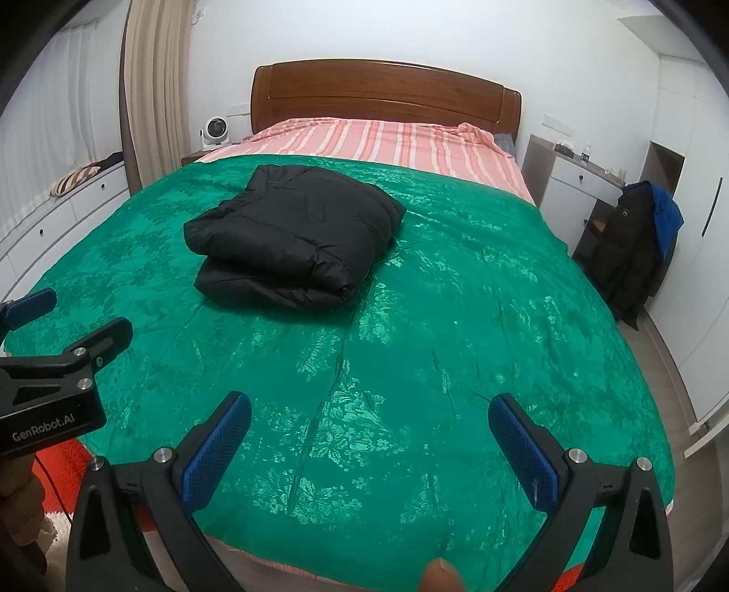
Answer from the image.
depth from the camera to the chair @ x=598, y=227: 4.4 ft
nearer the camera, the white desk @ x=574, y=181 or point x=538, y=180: the white desk @ x=574, y=181
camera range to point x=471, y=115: 4.6 ft
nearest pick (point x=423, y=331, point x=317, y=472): point x=317, y=472
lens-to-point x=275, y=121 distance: 5.1 ft
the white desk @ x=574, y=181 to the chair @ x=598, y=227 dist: 1.2 ft
